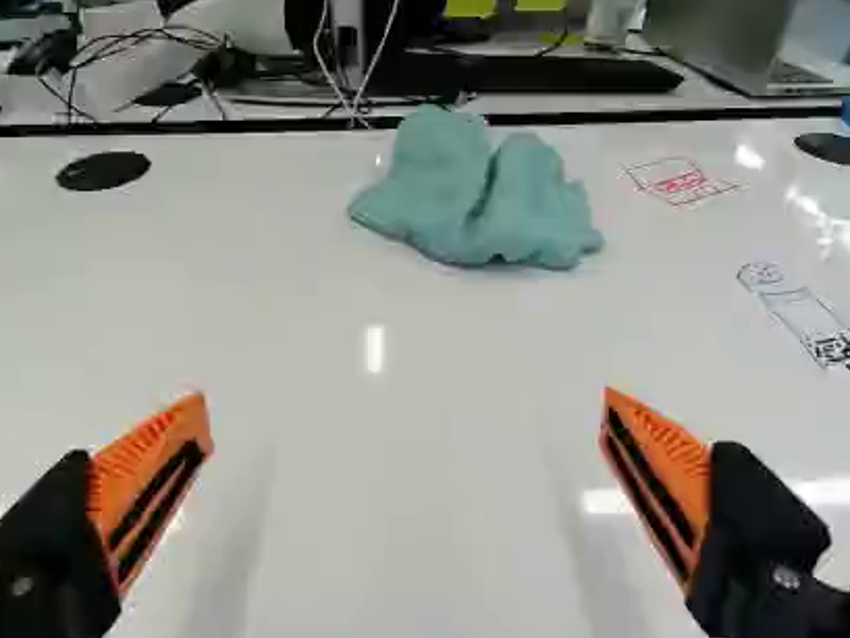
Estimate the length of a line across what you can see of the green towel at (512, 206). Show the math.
Physical span ≈ 20.5 cm
Opposite edges: (390, 165), (601, 237)
Span in pixels = √((601 − 390)² + (237 − 165)²) = 223 px
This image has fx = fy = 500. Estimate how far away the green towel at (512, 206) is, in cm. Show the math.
Distance = focal length × physical span / span in pixels = 500 × 20.5 / 223 = 46.0 cm
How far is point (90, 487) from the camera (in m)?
0.12
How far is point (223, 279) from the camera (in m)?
0.38
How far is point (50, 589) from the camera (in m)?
0.10
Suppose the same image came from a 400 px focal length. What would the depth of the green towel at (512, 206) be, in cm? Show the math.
Distance = focal length × physical span / span in pixels = 400 × 20.5 / 223 = 36.8 cm
